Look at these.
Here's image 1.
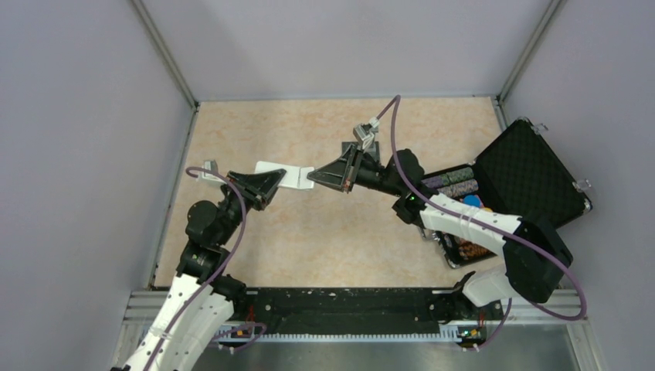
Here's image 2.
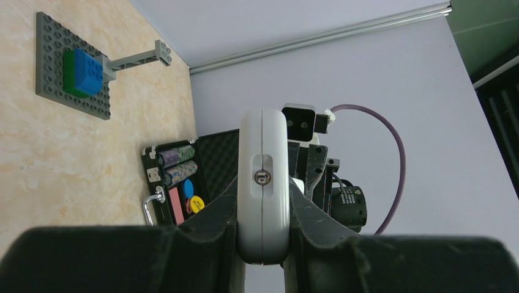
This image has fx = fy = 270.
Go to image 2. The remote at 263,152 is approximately 17 mm in width.
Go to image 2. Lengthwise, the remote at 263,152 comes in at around 54 mm.
